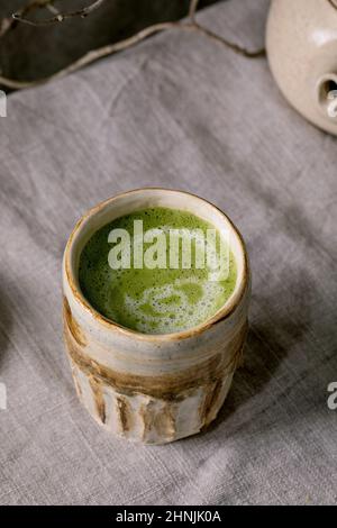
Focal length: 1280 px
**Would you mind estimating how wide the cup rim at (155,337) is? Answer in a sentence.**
The true width of the cup rim at (155,337) is 80 millimeters.

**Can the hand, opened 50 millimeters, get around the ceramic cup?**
Nope.

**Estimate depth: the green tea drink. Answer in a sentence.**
Seen from the camera, the green tea drink lies at a depth of 591 millimeters.

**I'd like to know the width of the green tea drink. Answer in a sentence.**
Side to side, the width of the green tea drink is about 73 millimeters.

